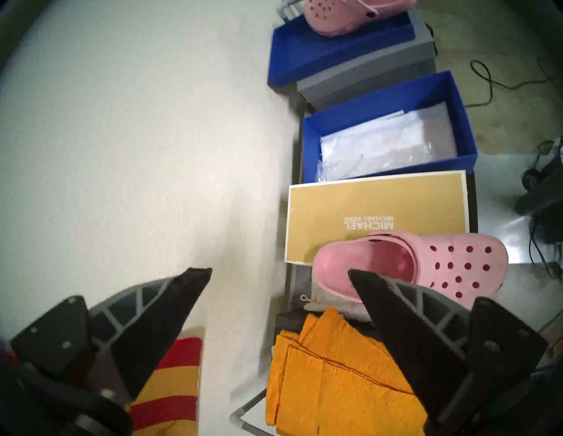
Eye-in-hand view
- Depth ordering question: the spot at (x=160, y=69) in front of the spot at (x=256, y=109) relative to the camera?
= Yes
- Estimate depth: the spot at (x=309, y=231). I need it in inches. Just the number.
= 14.6
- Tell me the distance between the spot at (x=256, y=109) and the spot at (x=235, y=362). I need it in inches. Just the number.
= 20.1
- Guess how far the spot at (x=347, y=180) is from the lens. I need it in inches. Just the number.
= 13.9
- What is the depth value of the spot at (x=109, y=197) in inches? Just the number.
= 8.5
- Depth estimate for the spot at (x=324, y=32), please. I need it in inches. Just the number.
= 15.2
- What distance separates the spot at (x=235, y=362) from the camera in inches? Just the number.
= 15.2
